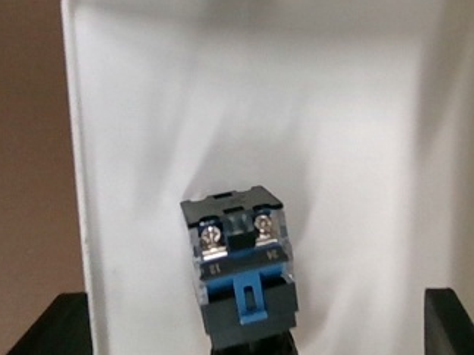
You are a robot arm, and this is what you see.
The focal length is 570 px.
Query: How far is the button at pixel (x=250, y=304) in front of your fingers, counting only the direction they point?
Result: 0.6 cm
